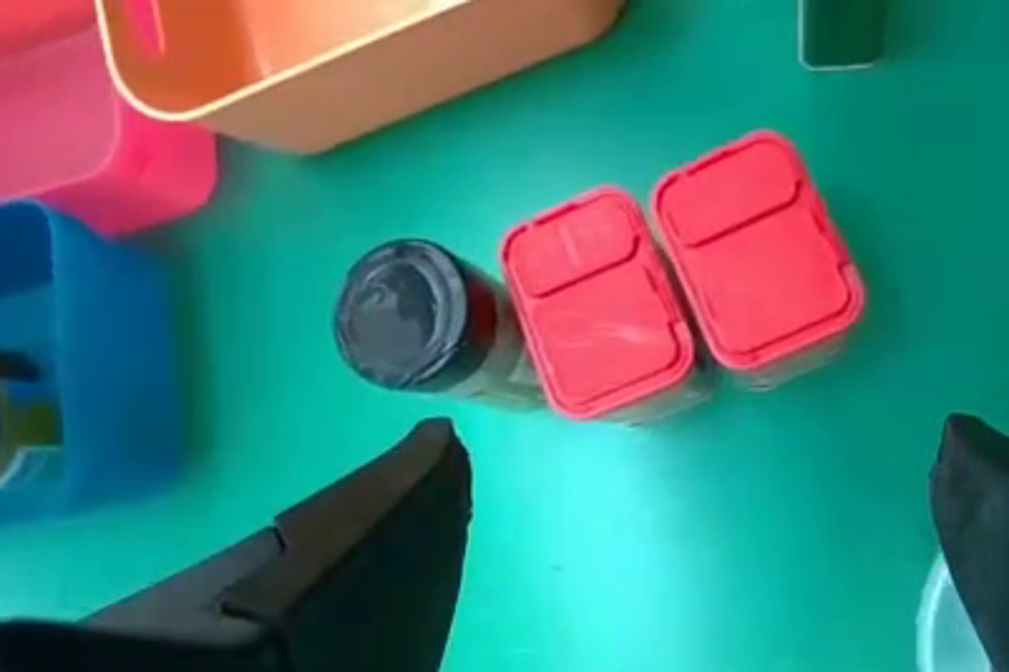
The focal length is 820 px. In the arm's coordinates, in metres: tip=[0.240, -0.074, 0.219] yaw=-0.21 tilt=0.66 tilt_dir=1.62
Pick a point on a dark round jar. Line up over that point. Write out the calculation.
Dark round jar: at (411, 318)
Going straight down, the gripper lands at: (764, 526)
Offset right in the picture ≈ -0.095 m
Offset up in the picture ≈ 0.055 m
Picture right, in the arm's axes = (cos(yaw), sin(yaw)) = (cos(-0.21), sin(-0.21)) = (0.978, -0.208)
Picture up, in the arm's axes = (-sin(yaw), cos(yaw)) = (0.208, 0.978)
Move = offset right × picture right + offset up × picture up = -0.095 × (0.978, -0.208) + 0.055 × (0.208, 0.978) = (-0.081, 0.074) m
New position = tip + move = (0.240, -0.074) + (-0.081, 0.074) = (0.159, 0.000) m
Length of the move = √((-0.081)² + 0.074²) = 0.110 m
Lined up already (within 0.02 m)? 0.110 ≥ 0.02, so no
